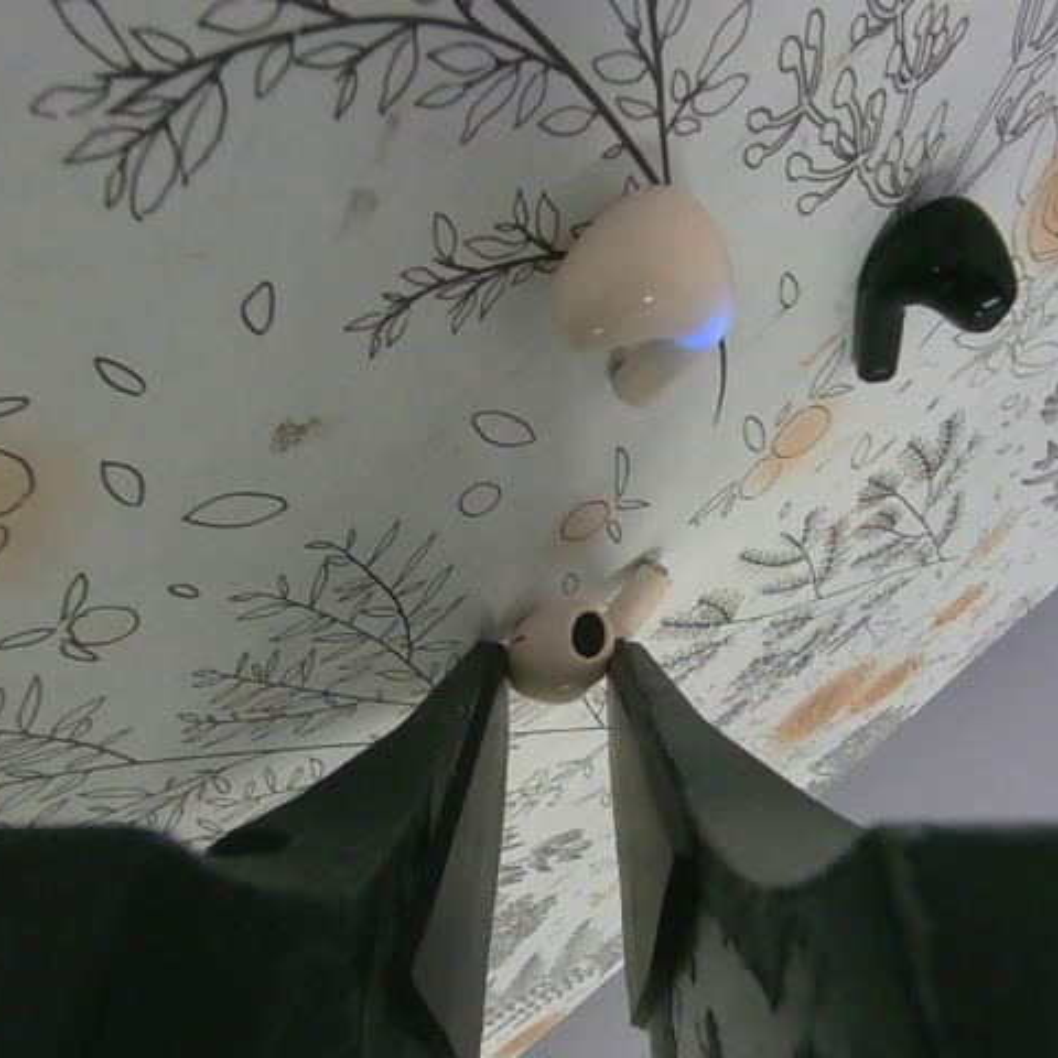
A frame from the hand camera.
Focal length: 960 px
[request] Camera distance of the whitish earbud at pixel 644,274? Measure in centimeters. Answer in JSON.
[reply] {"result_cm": 9.0}
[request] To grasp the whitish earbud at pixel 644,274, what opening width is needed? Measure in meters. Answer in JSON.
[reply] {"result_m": 0.018}
